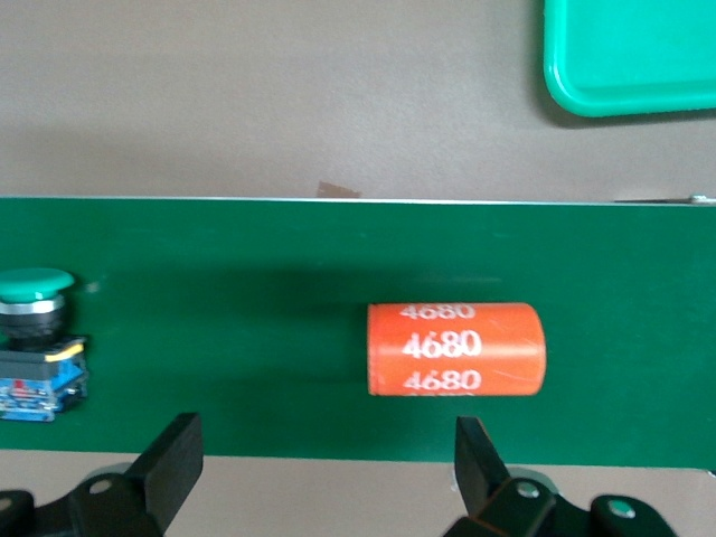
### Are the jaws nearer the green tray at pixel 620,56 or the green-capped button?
the green-capped button

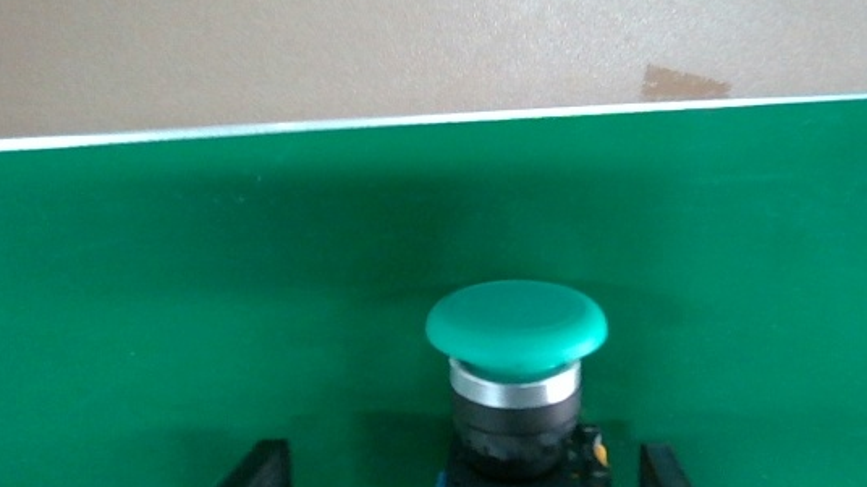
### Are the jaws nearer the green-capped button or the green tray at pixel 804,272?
the green-capped button

